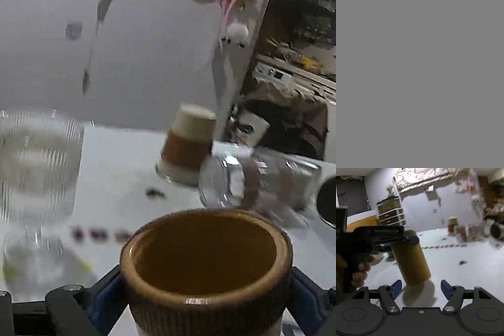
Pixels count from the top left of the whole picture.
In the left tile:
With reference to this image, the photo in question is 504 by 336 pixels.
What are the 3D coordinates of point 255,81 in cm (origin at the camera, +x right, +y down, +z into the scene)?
(33.6, -34.6, 128.5)

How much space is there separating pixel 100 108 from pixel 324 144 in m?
0.983

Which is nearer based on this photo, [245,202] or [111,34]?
[245,202]

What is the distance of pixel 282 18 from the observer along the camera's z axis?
10.564 feet

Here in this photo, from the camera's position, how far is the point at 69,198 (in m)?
0.266

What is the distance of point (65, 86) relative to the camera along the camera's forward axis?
3.808 ft

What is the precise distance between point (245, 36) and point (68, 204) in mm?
1096

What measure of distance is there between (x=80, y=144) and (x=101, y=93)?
0.985 m

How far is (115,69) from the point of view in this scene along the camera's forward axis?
1.174 m

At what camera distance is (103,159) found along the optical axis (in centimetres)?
51.2

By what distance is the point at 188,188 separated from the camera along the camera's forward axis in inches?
19.14

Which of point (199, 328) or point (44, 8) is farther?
point (44, 8)

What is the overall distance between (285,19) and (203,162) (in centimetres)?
336.7

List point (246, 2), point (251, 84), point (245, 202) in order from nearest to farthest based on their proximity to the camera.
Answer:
point (245, 202), point (246, 2), point (251, 84)

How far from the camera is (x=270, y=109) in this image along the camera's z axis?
4.369 feet

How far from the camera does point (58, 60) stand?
111.7cm

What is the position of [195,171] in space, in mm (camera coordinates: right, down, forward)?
(39, 5, 487)

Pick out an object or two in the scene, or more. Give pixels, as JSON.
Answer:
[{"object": "clear glass", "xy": [253, 183]}]
